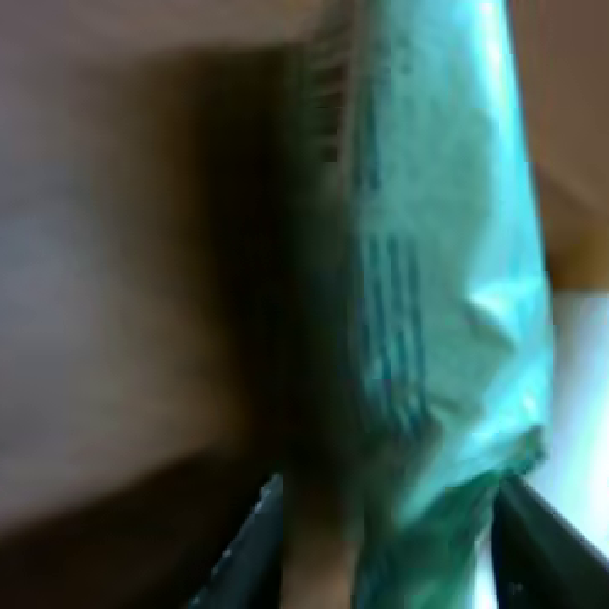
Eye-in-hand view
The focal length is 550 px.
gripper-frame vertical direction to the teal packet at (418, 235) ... up
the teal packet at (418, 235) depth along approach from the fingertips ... 0.7 centimeters
